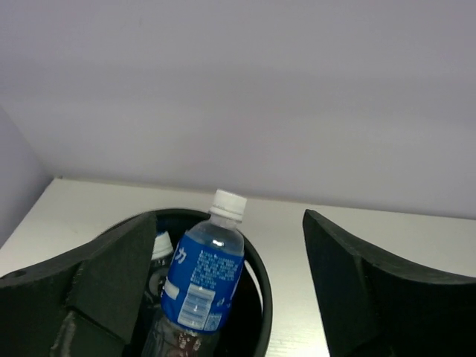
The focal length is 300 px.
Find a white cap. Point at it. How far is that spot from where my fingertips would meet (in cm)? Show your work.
Where the fingertips would meet: pixel (229, 218), depth ≈ 14.9 cm
White cap: pixel (228, 204), depth ≈ 26.0 cm
Forward = object depth − fingertip depth = 26.0 − 14.9 = 11.1 cm
Right of the fingertips ≈ -0.4 cm
Down from the fingertips ≈ 0.2 cm
Distance = √(forward² + right² + down²) = √(11.1² + (-0.4)² + 0.2²) = 11.1 cm
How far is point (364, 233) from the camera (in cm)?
57.0
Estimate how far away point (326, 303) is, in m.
0.111
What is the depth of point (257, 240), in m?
0.568
